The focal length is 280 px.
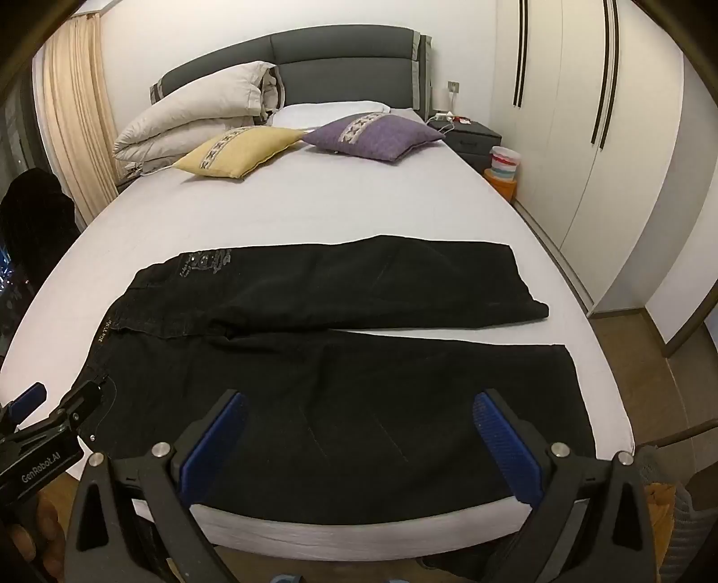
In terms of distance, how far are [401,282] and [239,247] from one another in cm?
33.9

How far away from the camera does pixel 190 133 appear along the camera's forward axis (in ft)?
3.577

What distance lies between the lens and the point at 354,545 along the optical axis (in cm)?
18.3

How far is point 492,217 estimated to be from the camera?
0.584 m

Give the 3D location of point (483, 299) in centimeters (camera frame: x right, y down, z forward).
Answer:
(18.4, -1.3, 37.5)

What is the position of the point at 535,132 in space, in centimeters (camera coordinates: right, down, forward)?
(121.0, -120.0, 131.2)

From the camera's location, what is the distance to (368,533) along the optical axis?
0.191 m

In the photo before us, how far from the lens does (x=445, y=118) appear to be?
66.26 inches

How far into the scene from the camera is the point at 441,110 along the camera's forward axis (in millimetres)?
1763

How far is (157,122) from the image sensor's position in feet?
3.283

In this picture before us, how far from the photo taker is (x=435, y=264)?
41.5cm

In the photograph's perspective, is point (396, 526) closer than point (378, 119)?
Yes

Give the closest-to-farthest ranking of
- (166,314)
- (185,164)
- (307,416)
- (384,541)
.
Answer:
(384,541) < (307,416) < (166,314) < (185,164)

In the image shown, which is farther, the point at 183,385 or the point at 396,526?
the point at 183,385

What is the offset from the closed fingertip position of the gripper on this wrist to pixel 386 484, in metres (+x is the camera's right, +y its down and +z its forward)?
(0.026, 0.126, 0.090)

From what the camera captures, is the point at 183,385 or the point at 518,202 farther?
the point at 518,202

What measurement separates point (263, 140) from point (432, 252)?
0.812m

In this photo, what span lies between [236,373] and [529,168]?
6.777 feet

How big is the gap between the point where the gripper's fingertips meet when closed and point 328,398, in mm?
165

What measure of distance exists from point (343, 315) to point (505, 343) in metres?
0.219

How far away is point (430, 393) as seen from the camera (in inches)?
11.11

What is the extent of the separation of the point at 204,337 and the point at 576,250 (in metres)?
1.695

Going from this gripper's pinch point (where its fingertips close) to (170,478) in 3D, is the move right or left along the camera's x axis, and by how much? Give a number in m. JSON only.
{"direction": "left", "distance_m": 0.056}

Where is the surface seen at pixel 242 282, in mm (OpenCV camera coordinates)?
(-181, -42, 416)

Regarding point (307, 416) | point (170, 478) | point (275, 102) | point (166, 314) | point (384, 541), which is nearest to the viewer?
point (170, 478)

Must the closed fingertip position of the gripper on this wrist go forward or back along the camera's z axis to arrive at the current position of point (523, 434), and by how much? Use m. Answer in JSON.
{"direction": "back", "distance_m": 0.055}

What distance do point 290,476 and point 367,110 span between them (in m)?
1.760
